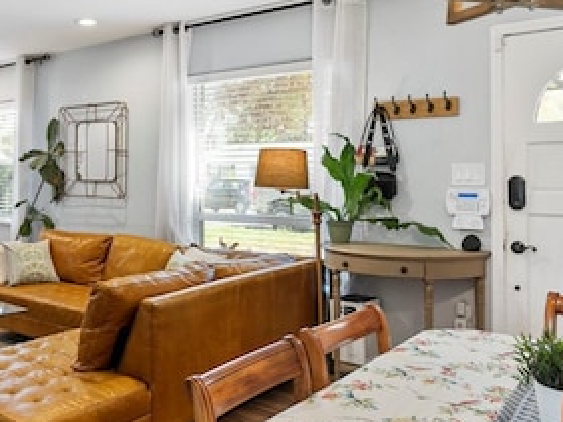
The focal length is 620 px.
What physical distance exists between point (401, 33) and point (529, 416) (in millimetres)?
2924

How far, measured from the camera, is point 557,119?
3530mm

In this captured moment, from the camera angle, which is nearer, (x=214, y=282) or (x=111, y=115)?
(x=214, y=282)

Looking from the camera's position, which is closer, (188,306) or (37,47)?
(188,306)

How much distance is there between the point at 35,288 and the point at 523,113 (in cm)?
356

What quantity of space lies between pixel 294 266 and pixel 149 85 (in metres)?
2.30

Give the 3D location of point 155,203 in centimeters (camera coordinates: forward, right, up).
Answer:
(507, -107, 6)

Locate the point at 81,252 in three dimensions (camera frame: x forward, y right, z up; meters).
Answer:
(4.88, -1.65, -0.33)

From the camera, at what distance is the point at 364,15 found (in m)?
4.02

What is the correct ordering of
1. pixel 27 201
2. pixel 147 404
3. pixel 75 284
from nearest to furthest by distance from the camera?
pixel 147 404 → pixel 75 284 → pixel 27 201

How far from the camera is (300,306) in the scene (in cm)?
379

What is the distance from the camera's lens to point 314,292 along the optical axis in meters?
3.93

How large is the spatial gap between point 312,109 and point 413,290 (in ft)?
4.37

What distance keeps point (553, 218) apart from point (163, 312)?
219 centimetres

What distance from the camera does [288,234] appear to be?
14.8 feet

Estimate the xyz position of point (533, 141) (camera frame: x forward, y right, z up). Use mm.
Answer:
(3590, 1352, 394)

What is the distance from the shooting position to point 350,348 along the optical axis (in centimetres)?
417

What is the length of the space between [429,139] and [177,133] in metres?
1.95

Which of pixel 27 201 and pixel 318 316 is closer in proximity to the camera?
pixel 318 316

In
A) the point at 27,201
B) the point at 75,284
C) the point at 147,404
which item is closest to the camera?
the point at 147,404

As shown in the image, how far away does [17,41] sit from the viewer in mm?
5167

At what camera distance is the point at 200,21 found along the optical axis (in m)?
4.69

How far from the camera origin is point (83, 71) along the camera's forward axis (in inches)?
219
